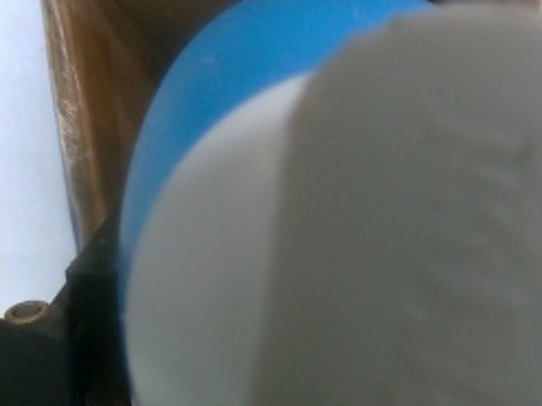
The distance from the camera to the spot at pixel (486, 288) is 57 millimeters.
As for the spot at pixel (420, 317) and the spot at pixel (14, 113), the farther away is the spot at pixel (14, 113).
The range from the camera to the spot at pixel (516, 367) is 57 millimeters.
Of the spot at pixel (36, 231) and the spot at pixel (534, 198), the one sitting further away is the spot at pixel (36, 231).
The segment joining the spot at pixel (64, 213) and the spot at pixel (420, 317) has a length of 255 millimeters.
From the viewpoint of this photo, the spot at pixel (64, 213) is 271 millimeters away.
